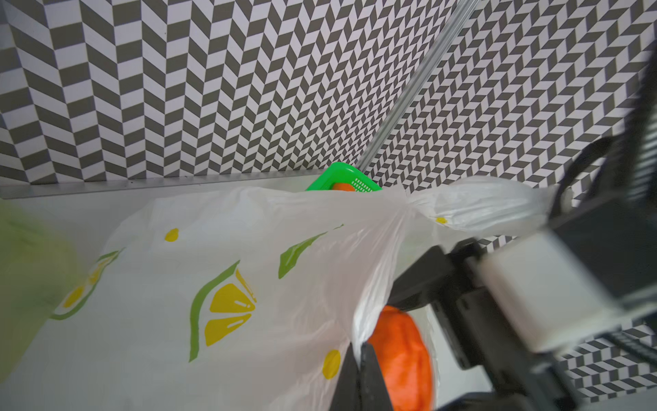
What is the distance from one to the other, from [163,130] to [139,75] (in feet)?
0.266

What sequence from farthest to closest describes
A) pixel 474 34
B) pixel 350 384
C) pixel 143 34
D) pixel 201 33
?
pixel 474 34 > pixel 201 33 > pixel 143 34 > pixel 350 384

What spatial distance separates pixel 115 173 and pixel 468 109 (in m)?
0.775

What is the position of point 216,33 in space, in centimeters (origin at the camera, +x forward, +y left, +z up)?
(31.4, 18.1, 24.0)

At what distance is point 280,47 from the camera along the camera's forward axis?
380mm

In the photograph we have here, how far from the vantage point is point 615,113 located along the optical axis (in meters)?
0.463

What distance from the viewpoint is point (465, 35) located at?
594 mm

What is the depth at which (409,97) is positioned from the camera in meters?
0.695

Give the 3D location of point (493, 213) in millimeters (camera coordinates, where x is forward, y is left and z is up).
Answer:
(152, -95, 5)

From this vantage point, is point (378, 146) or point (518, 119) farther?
point (378, 146)

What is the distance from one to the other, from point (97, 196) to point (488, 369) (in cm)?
52.6

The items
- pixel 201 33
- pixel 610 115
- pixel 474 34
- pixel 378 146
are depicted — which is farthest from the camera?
pixel 378 146

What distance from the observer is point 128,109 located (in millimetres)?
319

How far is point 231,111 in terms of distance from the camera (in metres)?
0.409

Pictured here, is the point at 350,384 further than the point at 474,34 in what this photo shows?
No

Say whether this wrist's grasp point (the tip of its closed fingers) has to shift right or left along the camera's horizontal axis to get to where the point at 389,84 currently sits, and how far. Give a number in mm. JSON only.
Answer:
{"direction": "right", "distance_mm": 113}

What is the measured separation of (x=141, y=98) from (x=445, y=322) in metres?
0.446

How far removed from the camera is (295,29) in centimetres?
37.3

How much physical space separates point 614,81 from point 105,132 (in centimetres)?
88.5

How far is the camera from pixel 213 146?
17.20 inches

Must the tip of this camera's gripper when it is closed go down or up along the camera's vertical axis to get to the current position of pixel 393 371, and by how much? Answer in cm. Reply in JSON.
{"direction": "down", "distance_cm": 2.6}

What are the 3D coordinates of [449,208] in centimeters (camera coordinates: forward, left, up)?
(14.7, -6.4, 0.8)

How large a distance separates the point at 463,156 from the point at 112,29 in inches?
28.09

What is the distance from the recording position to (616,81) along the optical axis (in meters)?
0.453

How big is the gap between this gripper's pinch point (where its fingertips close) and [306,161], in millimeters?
604

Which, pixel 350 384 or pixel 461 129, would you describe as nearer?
pixel 350 384

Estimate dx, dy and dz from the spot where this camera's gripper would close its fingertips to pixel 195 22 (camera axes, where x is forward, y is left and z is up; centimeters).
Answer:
(19.9, 19.6, 28.7)
